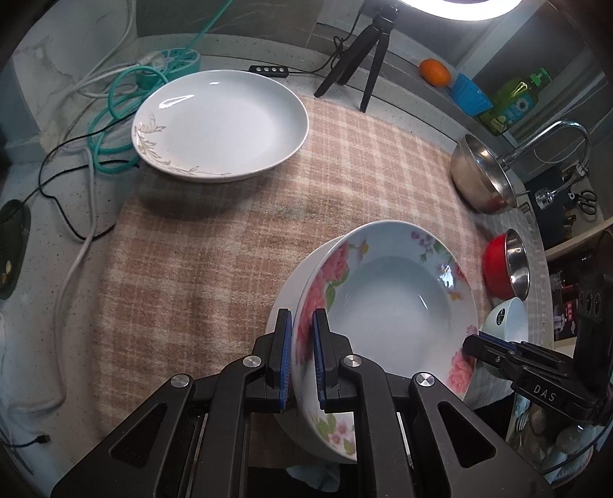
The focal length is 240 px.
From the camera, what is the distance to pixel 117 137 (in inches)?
8.17

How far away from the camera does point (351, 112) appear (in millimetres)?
298

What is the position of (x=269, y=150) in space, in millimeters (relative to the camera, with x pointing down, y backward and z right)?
(-104, -219, -33)

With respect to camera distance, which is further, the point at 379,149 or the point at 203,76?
the point at 379,149

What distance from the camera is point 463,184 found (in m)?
0.288

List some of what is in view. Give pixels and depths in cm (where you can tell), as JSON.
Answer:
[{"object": "faucet", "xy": [544, 135]}, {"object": "checked cloth", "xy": [214, 245], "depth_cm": 17.9}, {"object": "soap bottle", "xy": [517, 103]}, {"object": "ring-light tripod", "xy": [358, 58]}]

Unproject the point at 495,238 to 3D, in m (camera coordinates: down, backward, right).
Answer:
(-0.024, -0.270, 0.295)

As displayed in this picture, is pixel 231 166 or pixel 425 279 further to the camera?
pixel 231 166

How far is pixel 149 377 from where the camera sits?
0.134m

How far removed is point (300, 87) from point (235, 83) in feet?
0.515

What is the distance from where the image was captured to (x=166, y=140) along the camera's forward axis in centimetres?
18.8

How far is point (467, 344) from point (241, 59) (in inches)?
21.56

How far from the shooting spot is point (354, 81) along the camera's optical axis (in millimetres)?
369

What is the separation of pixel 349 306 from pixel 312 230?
0.086 m

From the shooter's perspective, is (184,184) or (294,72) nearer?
(184,184)

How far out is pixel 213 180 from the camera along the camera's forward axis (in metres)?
0.167

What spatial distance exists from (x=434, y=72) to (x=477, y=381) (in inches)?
22.33

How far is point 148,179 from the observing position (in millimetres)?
174
